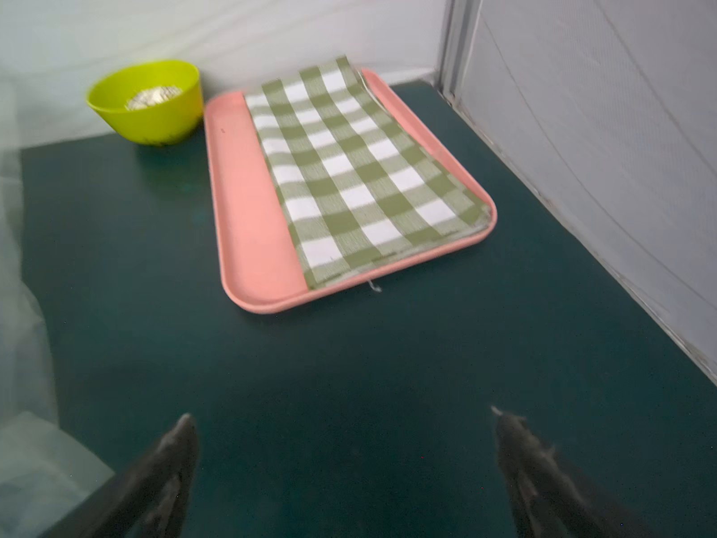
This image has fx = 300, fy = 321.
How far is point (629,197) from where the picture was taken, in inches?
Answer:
~10.9 in
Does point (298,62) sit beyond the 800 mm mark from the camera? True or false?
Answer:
false
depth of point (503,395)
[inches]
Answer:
~7.7 in
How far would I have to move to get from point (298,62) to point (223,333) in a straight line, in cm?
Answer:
~36.5 cm
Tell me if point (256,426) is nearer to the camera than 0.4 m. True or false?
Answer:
true
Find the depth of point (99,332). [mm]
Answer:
~200 mm
